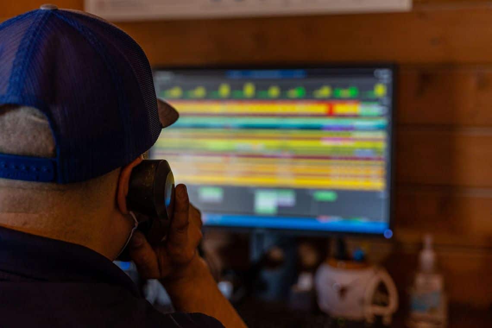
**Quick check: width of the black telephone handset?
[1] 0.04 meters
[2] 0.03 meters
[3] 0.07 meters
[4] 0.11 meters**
3

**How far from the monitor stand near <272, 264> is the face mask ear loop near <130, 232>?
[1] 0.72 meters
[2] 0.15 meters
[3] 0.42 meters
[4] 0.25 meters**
1

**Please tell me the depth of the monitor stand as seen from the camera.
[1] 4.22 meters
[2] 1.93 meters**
2

